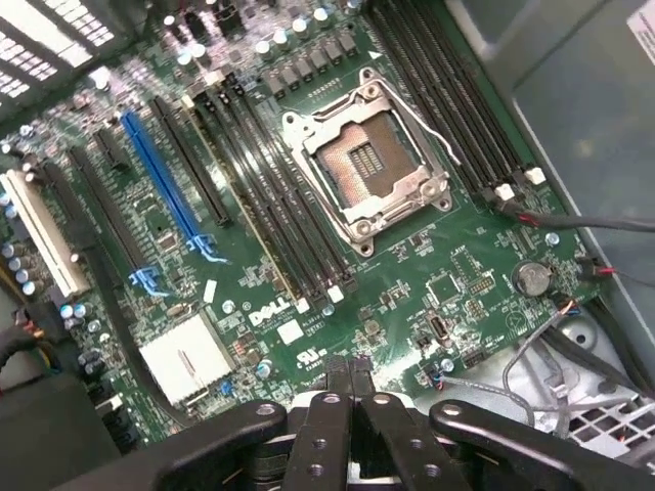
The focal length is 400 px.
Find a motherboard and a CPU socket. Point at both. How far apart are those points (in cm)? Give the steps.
Motherboard: at (247, 204), depth ≈ 24.5 cm
CPU socket: at (366, 161), depth ≈ 25.0 cm
Offset across the image ≈ 7.8 cm
Depth offset = 25.0 - 24.5 = 0.5 cm
Distance = √(offset across the image² + depth offset²) = √(7.8² + 0.5²) = 7.8 cm
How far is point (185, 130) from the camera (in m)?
0.256
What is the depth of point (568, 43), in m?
0.181
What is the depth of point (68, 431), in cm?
20.7
